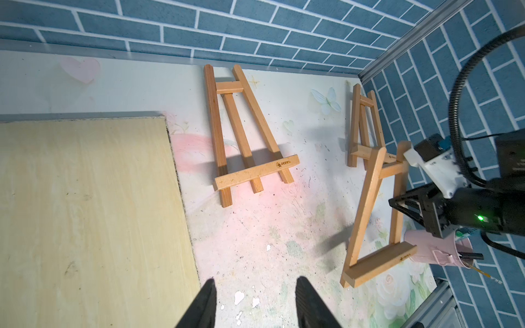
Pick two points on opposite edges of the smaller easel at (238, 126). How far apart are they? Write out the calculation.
Physical span ≈ 23.2 cm
Edges: (222, 82), (262, 190)
Span in the image = √((262 − 222)² + (190 − 82)²) = 115 px
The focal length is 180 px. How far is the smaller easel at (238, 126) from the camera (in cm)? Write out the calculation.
Distance from the camera = focal length × physical span / span in the image = 180 × 23.2 / 115 = 36.3 cm
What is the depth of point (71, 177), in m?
0.265
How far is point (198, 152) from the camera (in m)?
0.368
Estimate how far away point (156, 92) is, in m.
0.361
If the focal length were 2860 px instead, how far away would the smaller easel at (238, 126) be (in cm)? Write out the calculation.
Distance from the camera = focal length × physical span / span in the image = 2860 × 23.2 / 115 = 577.0 cm
